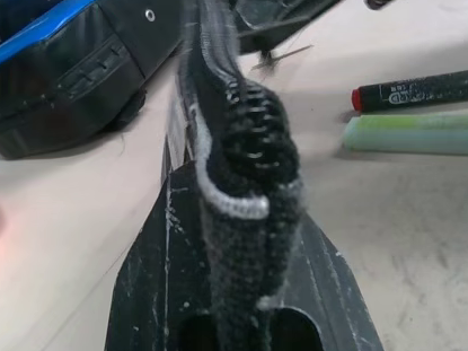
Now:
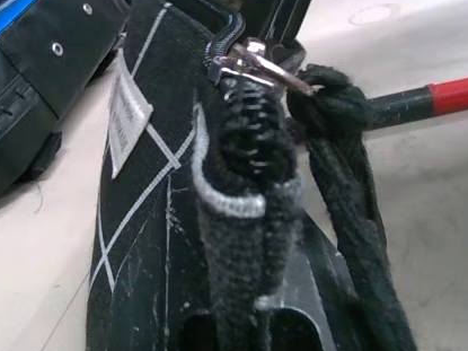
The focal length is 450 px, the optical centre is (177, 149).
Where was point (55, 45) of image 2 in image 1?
[148, 12]
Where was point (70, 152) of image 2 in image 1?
[151, 111]
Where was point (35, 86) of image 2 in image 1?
[128, 46]
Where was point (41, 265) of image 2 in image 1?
[122, 196]
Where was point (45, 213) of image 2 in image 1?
[128, 157]
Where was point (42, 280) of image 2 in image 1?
[123, 207]
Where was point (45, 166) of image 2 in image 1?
[129, 119]
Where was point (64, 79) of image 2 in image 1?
[154, 44]
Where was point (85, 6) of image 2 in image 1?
out of view
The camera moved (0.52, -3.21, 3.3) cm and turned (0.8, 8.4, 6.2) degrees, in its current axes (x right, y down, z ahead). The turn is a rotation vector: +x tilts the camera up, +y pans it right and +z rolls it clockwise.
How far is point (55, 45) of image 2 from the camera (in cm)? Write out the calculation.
Match in image 1: (148, 12)
Lens distortion: small
Corrected for the turn = (148, 12) rotated by (-0.8, -8.4, -6.2) degrees = (66, 23)
Shift in y = 23 − 45 = -22 px
Pixels from centre = 23 − 149 = -126 px
Depth = (focal length × move down − pixels from centre × move ahead) / shift = (450 × (-3.21) − (-126) × 3.3) / (-22) = (-1444.5 − (-415.8)) / (-22) = -1028.7 / (-22) = 46.8 cm
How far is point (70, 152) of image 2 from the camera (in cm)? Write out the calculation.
Match in image 1: (151, 111)
Lens distortion: small
Corrected for the turn = (151, 111) rotated by (-0.8, -8.4, -6.2) degrees = (80, 123)
Shift in y = 123 − 152 = -29 px
Pixels from centre = 123 − 149 = -26 px
Depth = (focal length × move down − pixels from centre × move ahead) / shift = (450 × (-3.21) − (-26) × 3.3) / (-29) = (-1444.5 − (-85.8)) / (-29) = -1358.7 / (-29) = 46.9 cm
